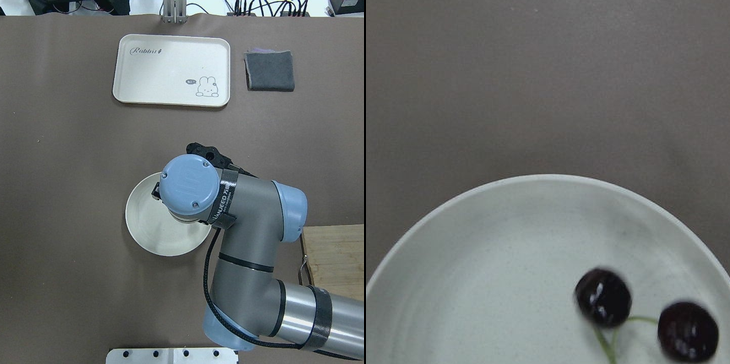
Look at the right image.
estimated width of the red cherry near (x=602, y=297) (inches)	1.2
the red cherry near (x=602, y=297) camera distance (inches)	7.6
